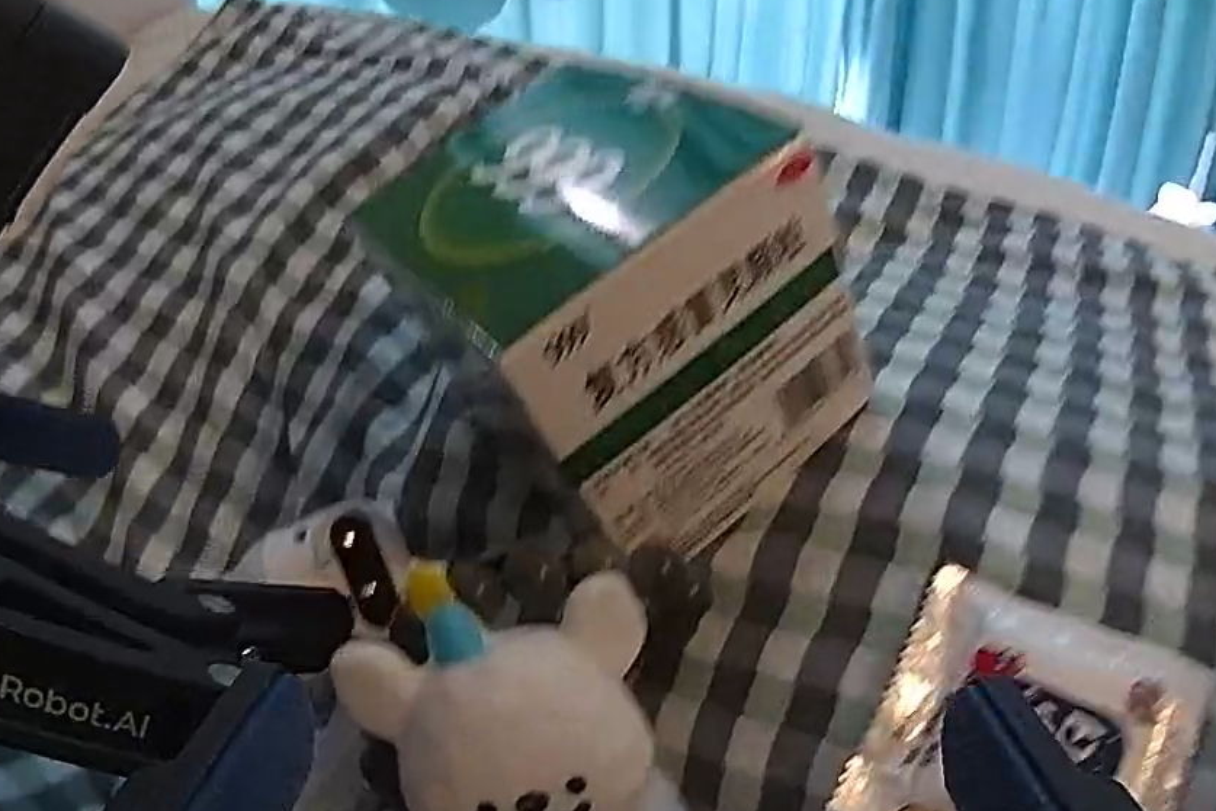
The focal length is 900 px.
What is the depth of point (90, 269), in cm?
29.3
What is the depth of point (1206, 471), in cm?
18.5
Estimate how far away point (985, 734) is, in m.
0.095
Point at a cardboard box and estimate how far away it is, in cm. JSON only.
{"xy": [626, 239], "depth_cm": 16.7}
